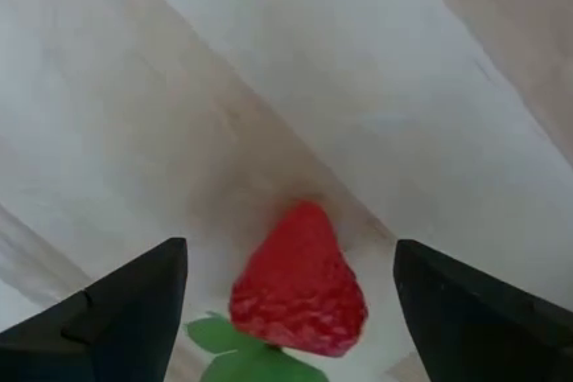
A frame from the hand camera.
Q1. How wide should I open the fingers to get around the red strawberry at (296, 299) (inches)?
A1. 1.1in.

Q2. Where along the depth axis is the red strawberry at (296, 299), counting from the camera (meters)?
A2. 0.094m.

